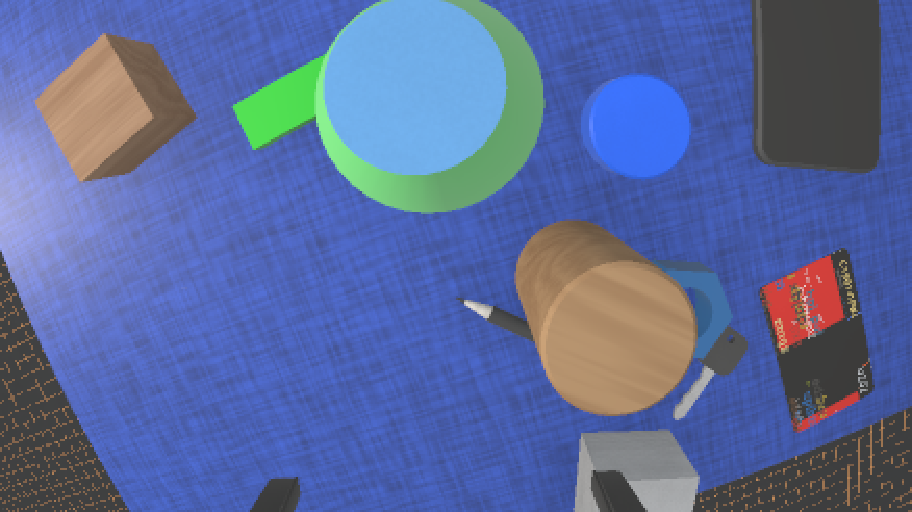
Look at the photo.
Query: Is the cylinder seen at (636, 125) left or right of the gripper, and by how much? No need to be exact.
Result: 7 centimetres right
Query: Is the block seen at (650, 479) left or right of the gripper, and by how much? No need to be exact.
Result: 9 centimetres right
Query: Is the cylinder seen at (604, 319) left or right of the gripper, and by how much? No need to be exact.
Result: 5 centimetres right
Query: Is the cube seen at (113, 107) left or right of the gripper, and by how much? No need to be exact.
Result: 13 centimetres left
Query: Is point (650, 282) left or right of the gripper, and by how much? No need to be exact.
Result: 6 centimetres right
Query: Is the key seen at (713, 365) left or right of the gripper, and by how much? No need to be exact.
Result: 13 centimetres right
